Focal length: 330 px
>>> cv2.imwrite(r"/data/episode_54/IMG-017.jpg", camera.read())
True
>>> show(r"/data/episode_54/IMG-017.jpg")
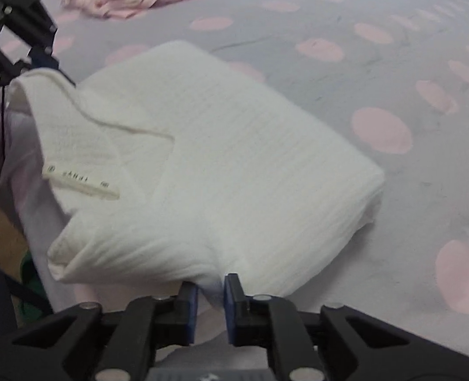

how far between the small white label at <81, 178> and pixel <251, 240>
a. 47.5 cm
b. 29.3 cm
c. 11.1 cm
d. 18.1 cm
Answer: c
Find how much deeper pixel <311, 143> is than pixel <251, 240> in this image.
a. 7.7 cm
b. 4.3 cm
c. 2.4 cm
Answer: b
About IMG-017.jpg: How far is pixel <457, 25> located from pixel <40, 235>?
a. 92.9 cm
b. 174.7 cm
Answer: a
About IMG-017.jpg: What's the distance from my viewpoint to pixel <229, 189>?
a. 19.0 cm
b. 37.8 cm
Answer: a
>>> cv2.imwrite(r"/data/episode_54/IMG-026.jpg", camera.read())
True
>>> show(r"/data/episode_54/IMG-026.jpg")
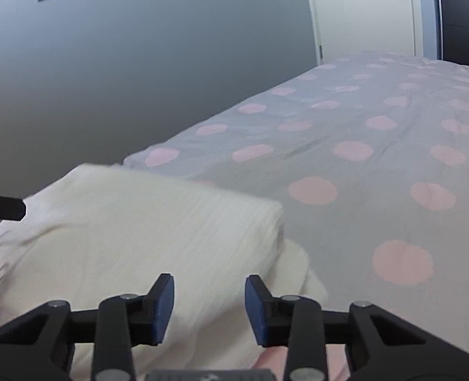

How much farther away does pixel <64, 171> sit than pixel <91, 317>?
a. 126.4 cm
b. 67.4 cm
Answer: a
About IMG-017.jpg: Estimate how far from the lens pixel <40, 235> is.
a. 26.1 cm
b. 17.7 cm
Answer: a
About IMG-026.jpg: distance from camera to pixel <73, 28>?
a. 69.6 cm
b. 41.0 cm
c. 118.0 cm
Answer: c
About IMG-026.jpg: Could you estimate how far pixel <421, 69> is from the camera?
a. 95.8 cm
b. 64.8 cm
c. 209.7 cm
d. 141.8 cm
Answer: a
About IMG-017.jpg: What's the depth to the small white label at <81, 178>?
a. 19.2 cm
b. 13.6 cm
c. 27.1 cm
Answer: a
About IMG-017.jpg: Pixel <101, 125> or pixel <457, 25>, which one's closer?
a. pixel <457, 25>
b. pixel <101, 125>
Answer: b
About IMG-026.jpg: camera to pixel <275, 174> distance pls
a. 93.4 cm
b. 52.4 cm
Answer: b
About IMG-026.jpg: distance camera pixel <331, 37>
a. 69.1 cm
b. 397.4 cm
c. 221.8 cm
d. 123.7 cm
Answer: c
